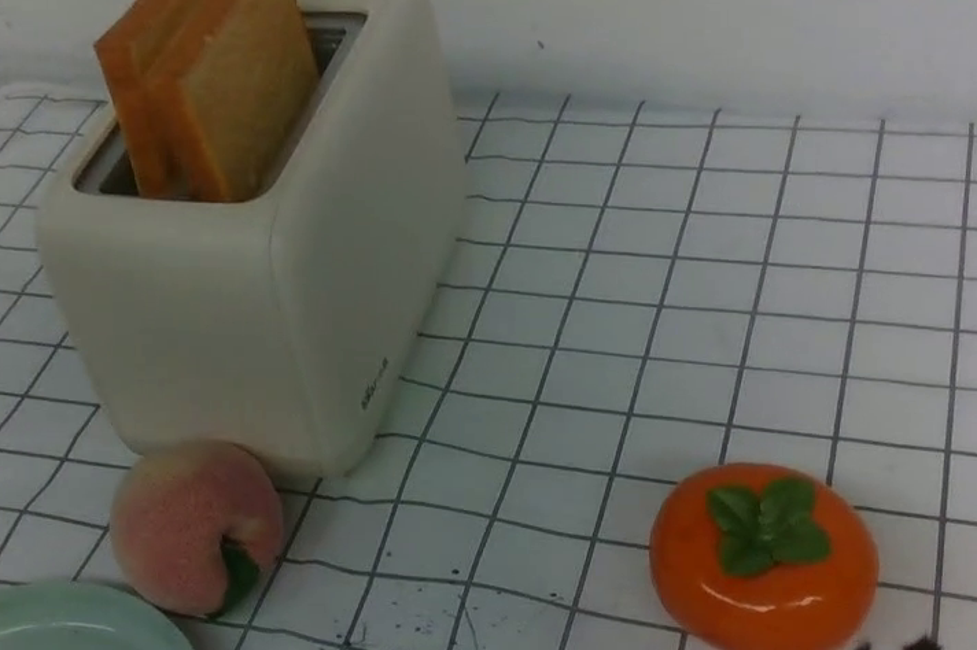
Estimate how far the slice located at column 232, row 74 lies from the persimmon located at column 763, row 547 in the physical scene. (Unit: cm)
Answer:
About 28.7 cm, straight-line.
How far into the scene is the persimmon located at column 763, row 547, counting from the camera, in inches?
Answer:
The persimmon located at column 763, row 547 sits about 18.9 in away.
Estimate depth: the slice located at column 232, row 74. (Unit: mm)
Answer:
The depth is 516 mm.
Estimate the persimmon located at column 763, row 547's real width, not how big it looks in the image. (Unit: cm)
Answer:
My estimate is 8.7 cm.
